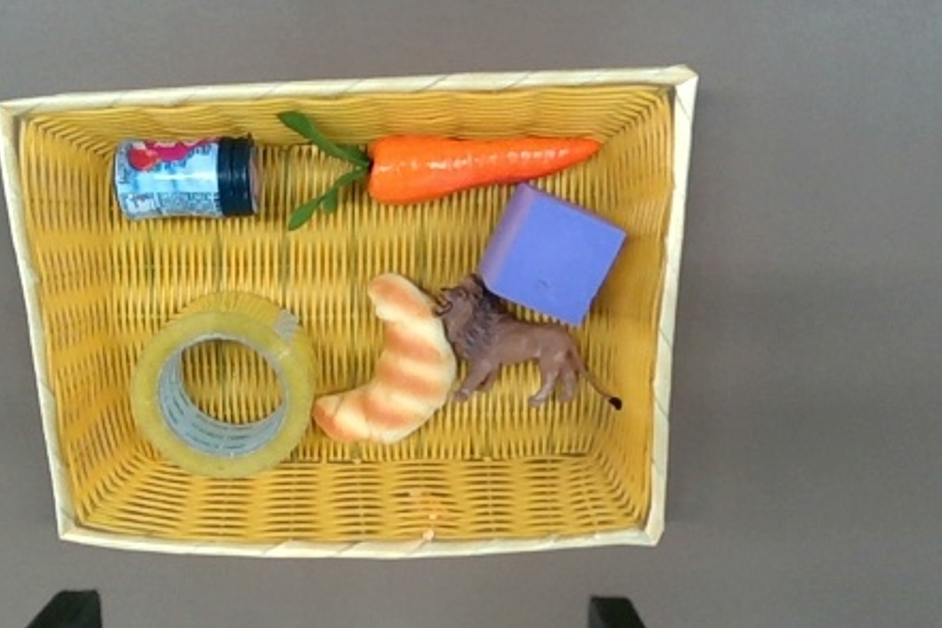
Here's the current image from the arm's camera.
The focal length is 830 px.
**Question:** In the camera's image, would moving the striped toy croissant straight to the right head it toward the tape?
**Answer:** no

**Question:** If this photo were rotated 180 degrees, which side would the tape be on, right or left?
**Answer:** right

